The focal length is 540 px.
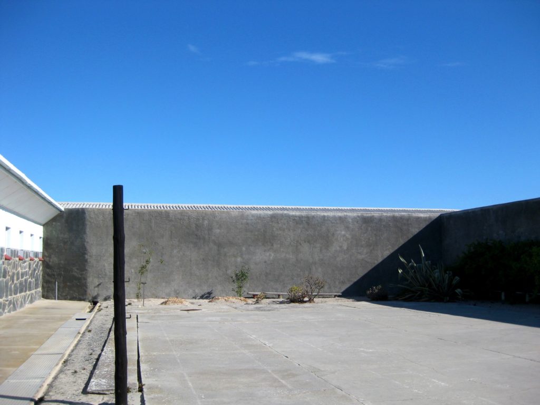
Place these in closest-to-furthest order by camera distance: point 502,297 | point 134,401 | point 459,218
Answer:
point 134,401, point 502,297, point 459,218

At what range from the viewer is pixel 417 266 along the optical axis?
59.7 feet

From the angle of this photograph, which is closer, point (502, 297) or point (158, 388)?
point (158, 388)

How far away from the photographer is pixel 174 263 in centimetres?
1784

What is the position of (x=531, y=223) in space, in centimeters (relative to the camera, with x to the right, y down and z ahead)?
(764, 61, 1577)

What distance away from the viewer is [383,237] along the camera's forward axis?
775 inches

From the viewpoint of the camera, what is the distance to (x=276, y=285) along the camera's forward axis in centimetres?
1864

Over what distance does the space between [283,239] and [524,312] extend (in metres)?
8.05

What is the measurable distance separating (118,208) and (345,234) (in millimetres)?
14705

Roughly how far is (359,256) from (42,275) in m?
10.7

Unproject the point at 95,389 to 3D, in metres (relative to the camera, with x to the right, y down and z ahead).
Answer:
(-1.93, 2.07, 5.97)

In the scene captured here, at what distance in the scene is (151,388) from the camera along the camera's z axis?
601 centimetres

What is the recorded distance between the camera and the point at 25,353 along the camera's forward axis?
7.89 m

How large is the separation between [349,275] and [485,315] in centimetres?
678

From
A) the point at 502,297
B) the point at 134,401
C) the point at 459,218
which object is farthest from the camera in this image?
the point at 459,218

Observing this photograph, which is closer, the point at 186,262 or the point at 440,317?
the point at 440,317

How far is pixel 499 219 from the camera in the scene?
17.0 meters

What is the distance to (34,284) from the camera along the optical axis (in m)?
15.7

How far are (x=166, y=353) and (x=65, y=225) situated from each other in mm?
10553

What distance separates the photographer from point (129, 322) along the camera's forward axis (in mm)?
11523

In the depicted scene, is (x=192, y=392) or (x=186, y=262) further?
(x=186, y=262)

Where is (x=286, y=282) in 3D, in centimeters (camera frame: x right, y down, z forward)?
(56, 279, 1872)

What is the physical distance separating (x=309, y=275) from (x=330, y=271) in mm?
811
